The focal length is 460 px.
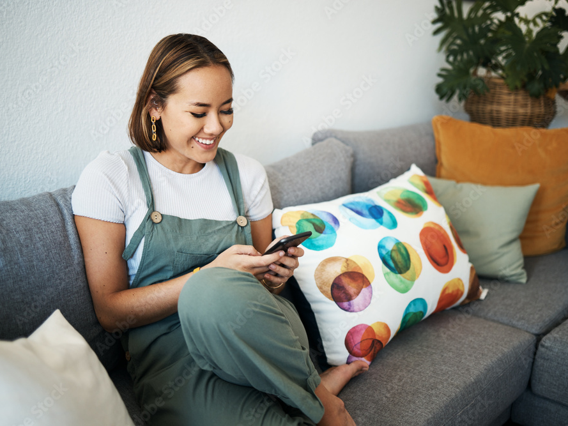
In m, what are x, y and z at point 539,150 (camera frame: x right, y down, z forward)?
(1.01, -0.25, 1.79)

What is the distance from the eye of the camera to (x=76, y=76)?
124 centimetres

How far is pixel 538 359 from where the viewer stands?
132 centimetres

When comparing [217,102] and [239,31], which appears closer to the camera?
[217,102]

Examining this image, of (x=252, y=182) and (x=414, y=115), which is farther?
(x=414, y=115)

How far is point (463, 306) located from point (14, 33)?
151 centimetres

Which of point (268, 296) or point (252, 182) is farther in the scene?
point (252, 182)

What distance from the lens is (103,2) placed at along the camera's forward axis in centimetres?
125

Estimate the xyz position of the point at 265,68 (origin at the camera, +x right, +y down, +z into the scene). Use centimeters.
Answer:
(-7, -53, 168)

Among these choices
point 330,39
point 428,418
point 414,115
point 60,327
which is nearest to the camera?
point 60,327

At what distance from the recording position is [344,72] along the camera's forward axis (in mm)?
1959

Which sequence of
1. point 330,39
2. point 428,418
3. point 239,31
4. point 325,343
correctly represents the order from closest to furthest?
point 428,418
point 325,343
point 239,31
point 330,39

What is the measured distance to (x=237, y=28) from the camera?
1.56 m

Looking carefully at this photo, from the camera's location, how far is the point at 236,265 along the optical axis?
3.32 ft

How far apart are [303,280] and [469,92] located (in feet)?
5.13

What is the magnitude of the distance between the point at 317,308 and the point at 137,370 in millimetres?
457

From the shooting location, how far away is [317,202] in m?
1.51

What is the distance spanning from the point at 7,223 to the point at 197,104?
0.47 metres

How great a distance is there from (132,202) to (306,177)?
2.02ft

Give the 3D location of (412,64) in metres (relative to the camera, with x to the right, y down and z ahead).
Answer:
(0.65, -0.75, 2.31)

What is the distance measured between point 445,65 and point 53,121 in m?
2.07

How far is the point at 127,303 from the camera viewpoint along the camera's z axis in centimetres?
101

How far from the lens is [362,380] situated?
115cm
